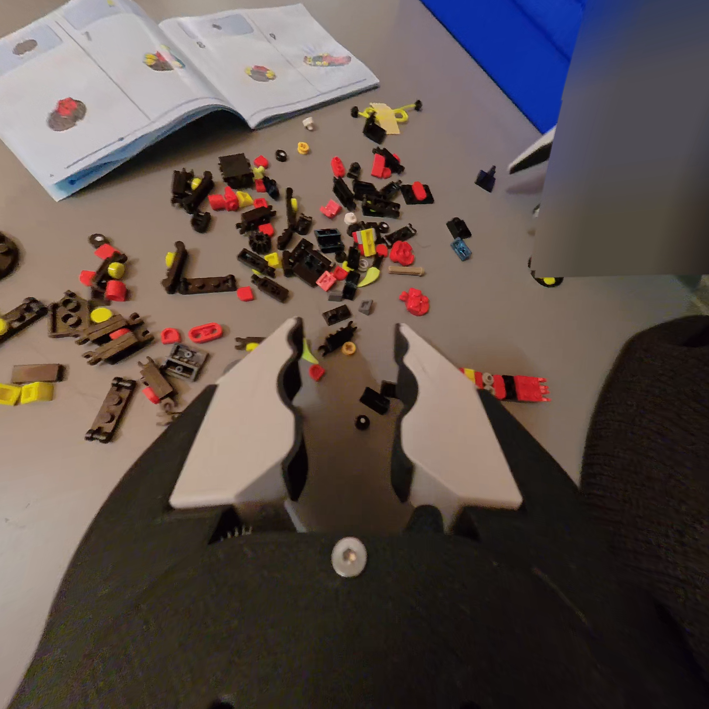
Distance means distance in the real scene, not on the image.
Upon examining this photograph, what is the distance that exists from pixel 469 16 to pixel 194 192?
1.149ft

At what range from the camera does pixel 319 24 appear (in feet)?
0.875

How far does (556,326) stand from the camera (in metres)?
0.229

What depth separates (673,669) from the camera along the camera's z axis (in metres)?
0.139

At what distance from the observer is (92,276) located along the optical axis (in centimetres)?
14.7

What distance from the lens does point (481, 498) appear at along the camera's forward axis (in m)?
0.064

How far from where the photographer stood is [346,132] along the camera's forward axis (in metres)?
0.235

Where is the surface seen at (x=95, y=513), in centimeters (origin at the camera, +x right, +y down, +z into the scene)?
(-10.7, 6.5, 12.3)

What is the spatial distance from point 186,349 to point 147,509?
4.19 inches

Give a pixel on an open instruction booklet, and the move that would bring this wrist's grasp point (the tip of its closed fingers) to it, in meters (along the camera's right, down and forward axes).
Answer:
(153, 76), offset (-0.116, -0.146, 0.019)

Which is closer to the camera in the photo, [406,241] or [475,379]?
[475,379]

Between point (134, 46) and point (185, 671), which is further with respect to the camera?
point (134, 46)

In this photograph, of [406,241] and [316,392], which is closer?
[316,392]

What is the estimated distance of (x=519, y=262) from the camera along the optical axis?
0.789 ft

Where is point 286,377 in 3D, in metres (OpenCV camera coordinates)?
(-0.023, 0.008, 0.100)

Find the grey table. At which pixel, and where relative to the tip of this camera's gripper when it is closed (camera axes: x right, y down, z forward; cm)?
(479, 268), offset (9.6, -5.1, 7.4)

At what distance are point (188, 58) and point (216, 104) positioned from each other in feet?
0.169

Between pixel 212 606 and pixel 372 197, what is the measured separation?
8.74 inches

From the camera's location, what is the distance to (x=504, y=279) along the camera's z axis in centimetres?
23.0
